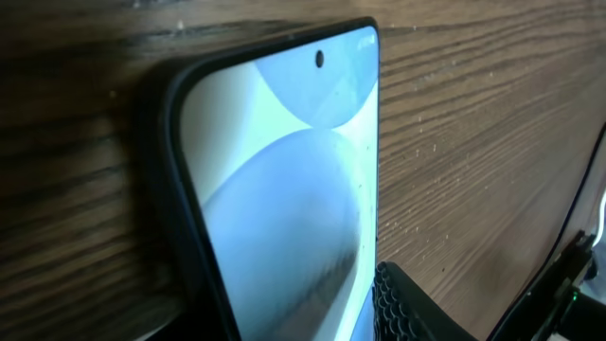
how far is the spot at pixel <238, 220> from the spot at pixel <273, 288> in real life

roughly 2.3 cm

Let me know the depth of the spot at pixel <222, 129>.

roughly 6.3 cm

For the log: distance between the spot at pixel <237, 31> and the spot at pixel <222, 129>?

roughly 2.6 cm

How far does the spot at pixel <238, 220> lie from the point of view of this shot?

roughly 6.9 cm

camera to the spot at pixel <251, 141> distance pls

roughly 6.8 cm

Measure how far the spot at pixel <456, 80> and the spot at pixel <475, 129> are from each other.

roughly 3.8 cm

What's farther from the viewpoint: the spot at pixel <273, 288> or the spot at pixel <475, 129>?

the spot at pixel <475, 129>

